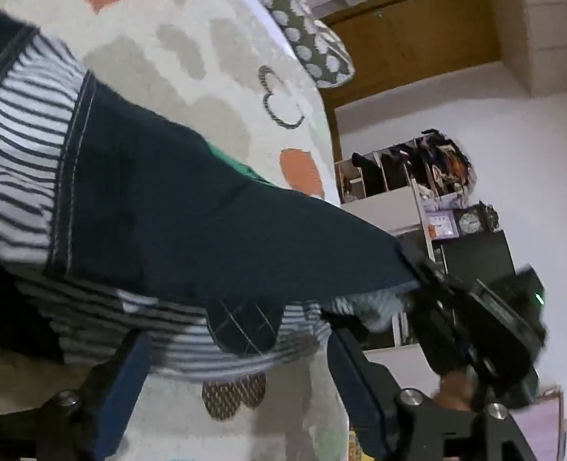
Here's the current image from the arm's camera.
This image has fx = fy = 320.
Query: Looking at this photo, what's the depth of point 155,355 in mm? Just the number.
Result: 161
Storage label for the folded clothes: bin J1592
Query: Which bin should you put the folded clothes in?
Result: The folded clothes should go in bin J1592.
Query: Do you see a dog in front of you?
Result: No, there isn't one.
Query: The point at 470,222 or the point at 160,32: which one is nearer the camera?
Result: point at 160,32
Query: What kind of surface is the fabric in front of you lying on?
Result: A pale patterned cover, apparently on a bed
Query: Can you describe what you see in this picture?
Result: My gripper is at a dark piece of cloth with black-and-white striped fabric, spread over a pale patterned cover, with shelves in the background.
